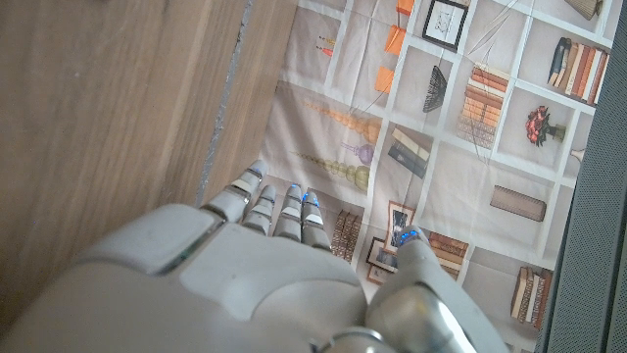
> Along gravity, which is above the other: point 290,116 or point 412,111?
point 412,111
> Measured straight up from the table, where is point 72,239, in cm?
about 0.0 centimetres
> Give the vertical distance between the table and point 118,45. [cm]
about 0.0 centimetres
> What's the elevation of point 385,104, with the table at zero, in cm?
about 26.4 centimetres
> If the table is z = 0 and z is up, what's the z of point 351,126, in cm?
about 19.5 centimetres
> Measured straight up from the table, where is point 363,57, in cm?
about 18.5 centimetres
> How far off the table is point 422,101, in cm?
about 35.2 centimetres
